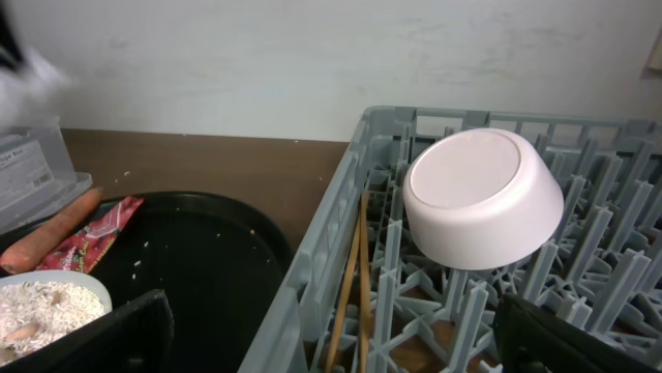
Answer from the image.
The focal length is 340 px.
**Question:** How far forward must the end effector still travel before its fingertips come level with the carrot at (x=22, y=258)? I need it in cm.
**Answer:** 19.6 centimetres

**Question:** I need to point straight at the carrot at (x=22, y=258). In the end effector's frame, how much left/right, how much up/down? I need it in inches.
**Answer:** 12.0 inches left; 5.2 inches down

